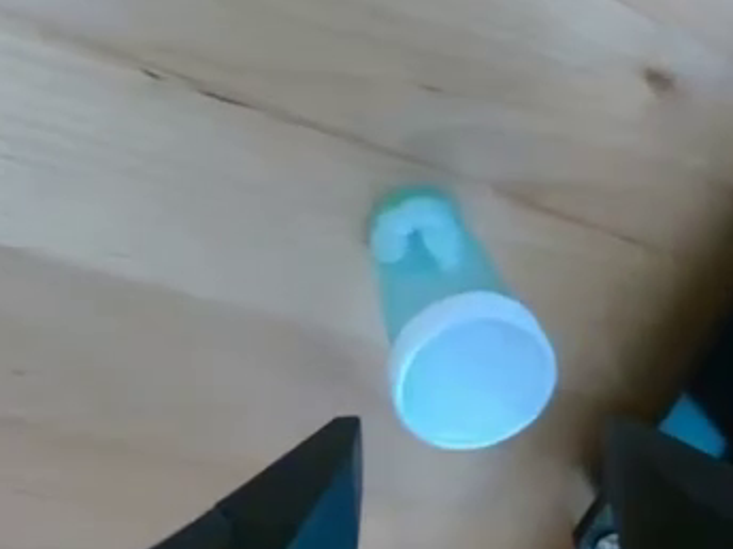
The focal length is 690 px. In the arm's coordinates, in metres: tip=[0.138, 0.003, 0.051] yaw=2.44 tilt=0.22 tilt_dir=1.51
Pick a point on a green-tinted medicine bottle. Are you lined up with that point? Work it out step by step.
Green-tinted medicine bottle: at (452, 337)
Going straight down, the gripper lands at: (495, 424)
Error right in the image: about -0.007 m
Error up in the image: about 0.016 m
Image right, in the arm's axes = (cos(yaw), sin(yaw)) = (cos(2.44), sin(2.44)) = (-0.764, 0.645)
Image up, in the arm's axes = (-sin(yaw), cos(yaw)) = (-0.645, -0.764)
Move = error right * image right + error up * image up = -0.007 * (-0.764, 0.645) + 0.016 * (-0.645, -0.764) = (-0.005, -0.017) m
Goal = tip + move = (0.138, 0.003) + (-0.005, -0.017) = (0.133, -0.014) m
Distance to move = sqrt((-0.005)^2 + (-0.017)^2) = 0.018 m
Lined up (within 0.02 m)? 0.018 < 0.02, so yes
